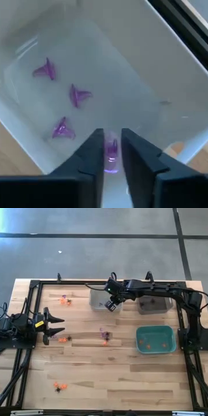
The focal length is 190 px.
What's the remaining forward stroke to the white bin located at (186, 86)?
2.3in
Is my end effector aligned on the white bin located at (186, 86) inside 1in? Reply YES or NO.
NO
